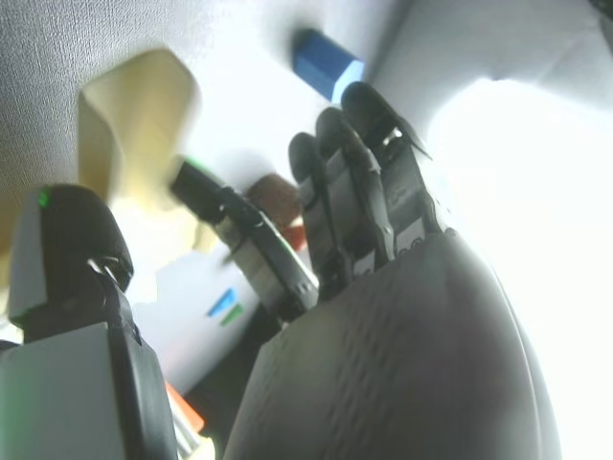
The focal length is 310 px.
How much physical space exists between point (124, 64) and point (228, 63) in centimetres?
5.7

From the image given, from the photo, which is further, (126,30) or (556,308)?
(556,308)

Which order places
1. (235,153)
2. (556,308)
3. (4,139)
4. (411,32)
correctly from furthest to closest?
(556,308), (411,32), (235,153), (4,139)

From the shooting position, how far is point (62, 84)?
4.34 inches

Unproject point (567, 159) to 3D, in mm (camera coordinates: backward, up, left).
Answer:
(-266, 73, -204)

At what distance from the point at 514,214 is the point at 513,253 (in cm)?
6.1

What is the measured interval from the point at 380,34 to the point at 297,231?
190mm

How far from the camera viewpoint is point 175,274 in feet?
0.956

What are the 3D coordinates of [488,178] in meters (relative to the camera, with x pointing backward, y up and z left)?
(-0.324, 0.068, -0.166)

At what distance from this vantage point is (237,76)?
0.581ft

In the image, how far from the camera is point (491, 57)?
258 millimetres

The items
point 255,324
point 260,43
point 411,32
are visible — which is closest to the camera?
point 260,43

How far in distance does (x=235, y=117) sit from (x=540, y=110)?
0.787 feet

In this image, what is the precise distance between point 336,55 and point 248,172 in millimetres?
115

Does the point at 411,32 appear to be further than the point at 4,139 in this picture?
Yes

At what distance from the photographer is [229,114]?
0.639 ft

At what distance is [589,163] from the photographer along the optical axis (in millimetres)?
258

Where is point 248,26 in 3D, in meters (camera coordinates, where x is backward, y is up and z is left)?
(-0.159, 0.111, 0.040)

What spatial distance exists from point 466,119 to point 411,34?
9.6 centimetres

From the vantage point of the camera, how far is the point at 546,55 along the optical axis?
23.3cm

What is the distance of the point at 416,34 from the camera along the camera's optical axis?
29.3cm

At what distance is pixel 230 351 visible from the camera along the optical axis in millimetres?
810

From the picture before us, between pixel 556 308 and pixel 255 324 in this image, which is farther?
pixel 255 324
